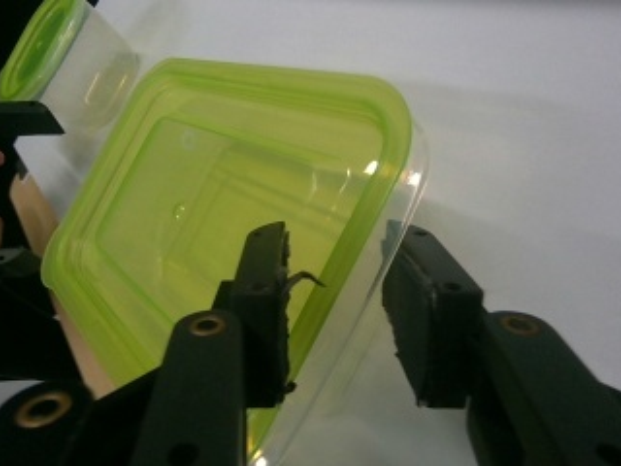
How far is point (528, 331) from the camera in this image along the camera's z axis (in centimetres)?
6.9

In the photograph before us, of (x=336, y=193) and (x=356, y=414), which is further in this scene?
(x=336, y=193)

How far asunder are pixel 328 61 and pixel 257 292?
0.15 metres

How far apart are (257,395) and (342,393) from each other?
0.07m

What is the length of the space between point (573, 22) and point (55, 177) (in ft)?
1.17

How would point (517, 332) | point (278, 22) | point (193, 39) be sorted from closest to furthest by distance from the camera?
point (517, 332) < point (278, 22) < point (193, 39)

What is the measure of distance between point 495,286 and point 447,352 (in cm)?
6.1

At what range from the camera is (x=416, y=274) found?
8.1 cm

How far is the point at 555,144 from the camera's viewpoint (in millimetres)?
130

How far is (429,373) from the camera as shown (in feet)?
0.25

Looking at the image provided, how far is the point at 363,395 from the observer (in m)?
0.14

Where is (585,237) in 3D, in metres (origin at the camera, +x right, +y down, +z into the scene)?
(0.076, 0.001, 0.118)

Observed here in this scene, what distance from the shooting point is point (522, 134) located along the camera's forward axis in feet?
0.45

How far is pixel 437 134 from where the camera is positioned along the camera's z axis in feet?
0.51

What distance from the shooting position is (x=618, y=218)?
0.12 metres

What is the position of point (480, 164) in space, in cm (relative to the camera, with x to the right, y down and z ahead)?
(5.6, -2.3, 14.1)

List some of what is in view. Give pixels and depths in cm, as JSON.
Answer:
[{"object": "lime-green lid", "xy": [208, 212], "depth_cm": 21.0}, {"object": "green lid", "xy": [49, 43], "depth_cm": 28.3}]

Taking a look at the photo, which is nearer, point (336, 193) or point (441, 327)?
point (441, 327)
